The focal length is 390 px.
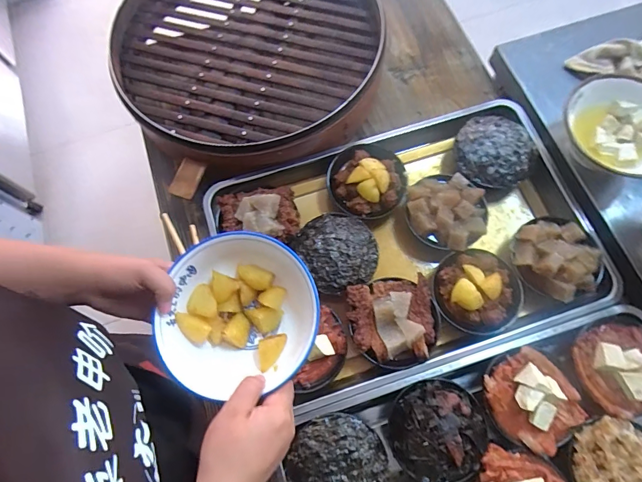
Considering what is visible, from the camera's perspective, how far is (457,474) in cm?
51.6

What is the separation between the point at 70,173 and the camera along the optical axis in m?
1.58

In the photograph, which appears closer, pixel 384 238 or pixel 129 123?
pixel 384 238

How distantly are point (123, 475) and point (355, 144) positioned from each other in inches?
22.84

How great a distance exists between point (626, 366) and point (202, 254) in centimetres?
59.0

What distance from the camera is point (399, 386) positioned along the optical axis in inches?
22.12

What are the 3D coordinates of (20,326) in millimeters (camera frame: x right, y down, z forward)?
(-179, 51, 231)

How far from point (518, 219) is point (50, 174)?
5.577 ft

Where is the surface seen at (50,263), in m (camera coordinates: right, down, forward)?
(-0.253, 0.021, 0.363)

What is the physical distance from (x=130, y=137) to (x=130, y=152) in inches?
2.50

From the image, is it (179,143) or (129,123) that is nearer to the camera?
(179,143)

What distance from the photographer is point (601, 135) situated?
62.3 cm

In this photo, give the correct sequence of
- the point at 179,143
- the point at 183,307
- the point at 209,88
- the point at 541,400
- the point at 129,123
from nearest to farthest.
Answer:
the point at 183,307 < the point at 541,400 < the point at 179,143 < the point at 209,88 < the point at 129,123

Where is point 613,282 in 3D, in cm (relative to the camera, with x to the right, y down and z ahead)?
(45.7, 6.5, 60.3)

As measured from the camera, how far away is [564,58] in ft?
2.48

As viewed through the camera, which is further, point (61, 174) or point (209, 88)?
point (61, 174)

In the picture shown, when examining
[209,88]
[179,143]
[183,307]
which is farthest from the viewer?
[209,88]

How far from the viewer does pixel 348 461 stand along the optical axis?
515 millimetres

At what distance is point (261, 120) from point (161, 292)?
1.359 ft

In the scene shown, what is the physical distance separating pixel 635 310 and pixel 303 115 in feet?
2.01

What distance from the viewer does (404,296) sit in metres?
0.58

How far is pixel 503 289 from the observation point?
594 millimetres

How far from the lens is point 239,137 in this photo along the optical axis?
674mm
